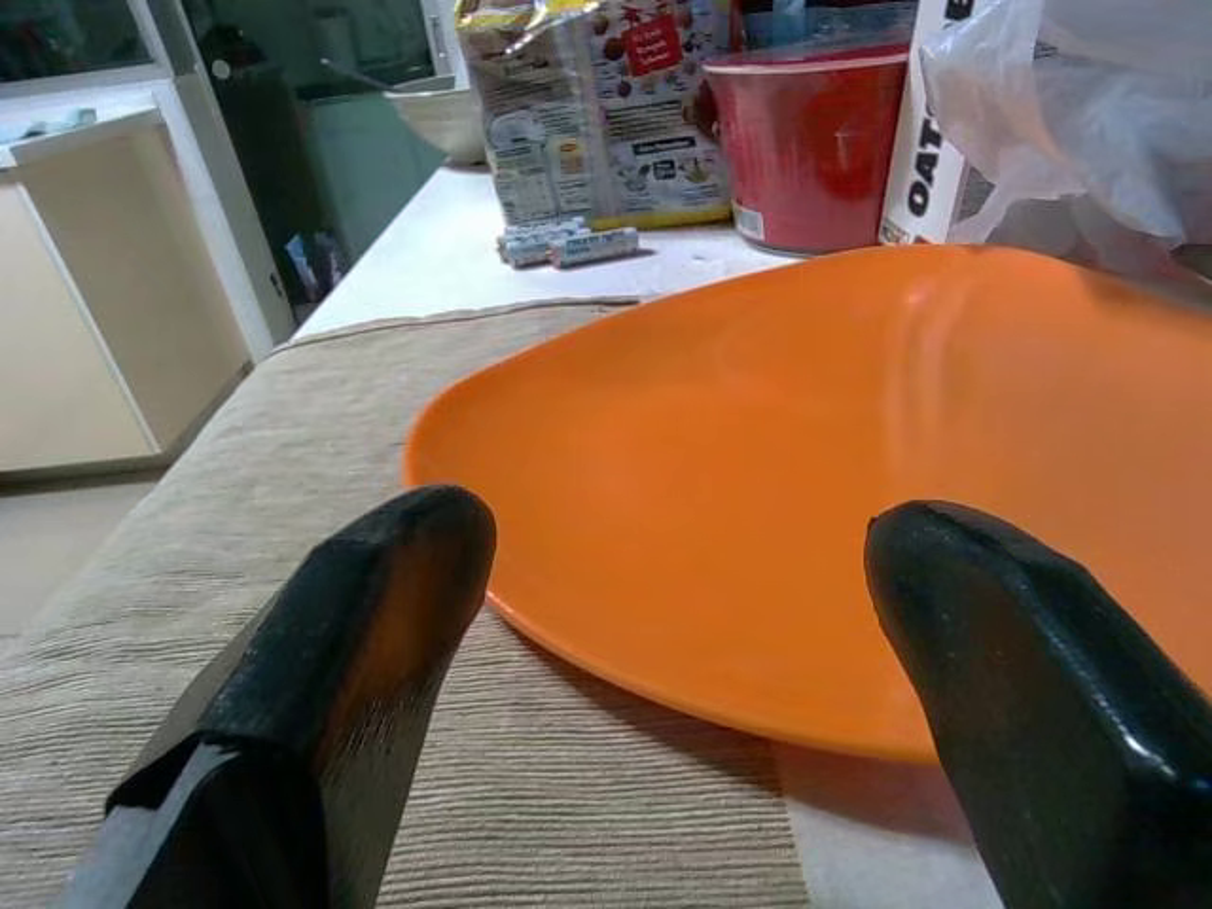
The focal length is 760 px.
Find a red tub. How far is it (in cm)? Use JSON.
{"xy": [805, 118], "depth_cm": 32.4}
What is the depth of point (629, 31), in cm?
38.0
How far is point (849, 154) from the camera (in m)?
0.326
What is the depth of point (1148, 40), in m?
0.212
